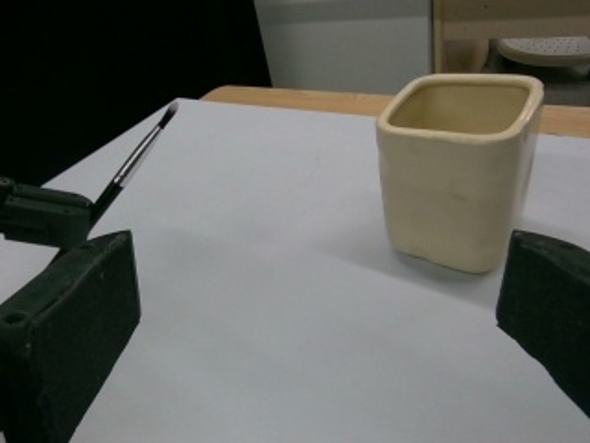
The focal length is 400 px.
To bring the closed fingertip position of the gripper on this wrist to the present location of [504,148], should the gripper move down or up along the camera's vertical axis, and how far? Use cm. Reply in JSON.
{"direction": "up", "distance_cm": 4.4}

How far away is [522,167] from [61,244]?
0.851ft

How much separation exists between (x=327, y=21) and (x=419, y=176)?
5.045 ft

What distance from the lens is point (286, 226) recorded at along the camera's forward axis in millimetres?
360

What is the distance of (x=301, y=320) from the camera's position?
0.912 ft

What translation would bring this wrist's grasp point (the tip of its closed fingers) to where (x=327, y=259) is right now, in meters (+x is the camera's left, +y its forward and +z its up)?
(-0.020, 0.204, -0.023)

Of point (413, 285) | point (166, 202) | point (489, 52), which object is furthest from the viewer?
point (489, 52)

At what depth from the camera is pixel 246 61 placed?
5.281 feet

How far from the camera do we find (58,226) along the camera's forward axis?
20.7cm

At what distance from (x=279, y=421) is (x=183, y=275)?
15.6 centimetres

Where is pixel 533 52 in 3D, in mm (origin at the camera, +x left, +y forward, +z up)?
(-951, 1618, 673)

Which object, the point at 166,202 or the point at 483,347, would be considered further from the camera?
the point at 166,202

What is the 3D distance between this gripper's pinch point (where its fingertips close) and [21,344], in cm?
7.3

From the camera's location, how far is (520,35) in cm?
127.6

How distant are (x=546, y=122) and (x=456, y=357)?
31.1 cm

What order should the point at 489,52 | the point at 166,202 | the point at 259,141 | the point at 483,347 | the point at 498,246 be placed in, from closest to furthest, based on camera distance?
1. the point at 483,347
2. the point at 498,246
3. the point at 166,202
4. the point at 259,141
5. the point at 489,52

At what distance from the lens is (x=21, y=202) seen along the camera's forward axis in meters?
0.203

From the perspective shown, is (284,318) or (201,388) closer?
(201,388)

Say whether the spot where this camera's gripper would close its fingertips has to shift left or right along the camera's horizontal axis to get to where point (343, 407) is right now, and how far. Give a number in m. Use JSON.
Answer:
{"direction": "right", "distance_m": 0.023}

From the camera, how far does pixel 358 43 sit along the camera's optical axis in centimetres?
155.9

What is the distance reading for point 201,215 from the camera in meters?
0.403

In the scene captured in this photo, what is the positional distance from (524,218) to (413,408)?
17.2 cm

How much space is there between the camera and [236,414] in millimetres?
236

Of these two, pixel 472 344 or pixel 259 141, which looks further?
pixel 259 141

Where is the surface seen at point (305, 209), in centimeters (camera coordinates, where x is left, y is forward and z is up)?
(-0.9, 37.2, 1.1)

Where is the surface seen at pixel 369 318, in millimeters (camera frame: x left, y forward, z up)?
(-49, 267, -64)

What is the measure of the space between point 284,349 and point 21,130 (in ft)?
4.167
